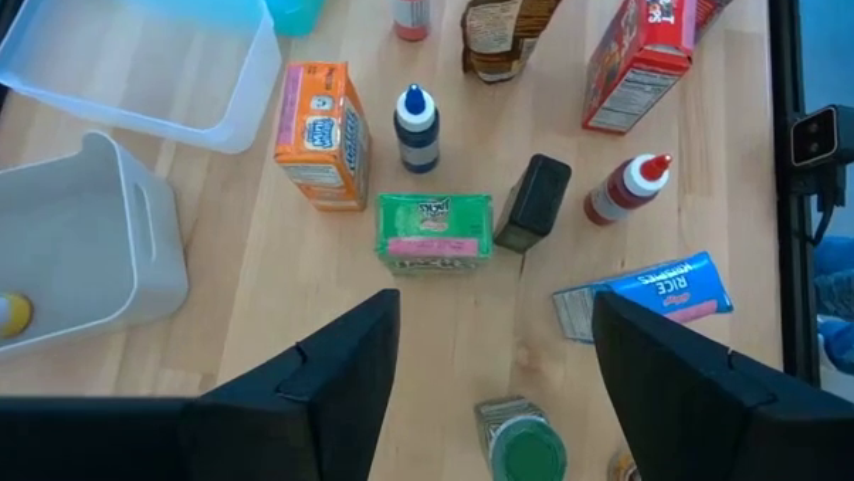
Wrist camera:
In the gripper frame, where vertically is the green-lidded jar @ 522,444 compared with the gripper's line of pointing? A correction of 15.4 cm down.
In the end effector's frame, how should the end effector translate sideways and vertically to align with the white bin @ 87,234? It's 32.2 cm to the left and 8.0 cm down.
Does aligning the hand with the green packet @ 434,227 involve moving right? no
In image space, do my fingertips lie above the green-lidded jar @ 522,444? Yes.
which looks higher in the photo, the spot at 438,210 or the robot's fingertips In the photo, the spot at 438,210 appears higher than the robot's fingertips.
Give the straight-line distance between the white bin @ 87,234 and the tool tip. Around 42.4 cm to the white bin @ 87,234.
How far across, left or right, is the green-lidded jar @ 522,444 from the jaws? 3.0 cm to the right, more or less.
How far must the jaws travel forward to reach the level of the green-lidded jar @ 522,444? I'd say 11.2 cm.
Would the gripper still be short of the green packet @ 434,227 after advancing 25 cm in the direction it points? no
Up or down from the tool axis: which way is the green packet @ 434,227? Go down.
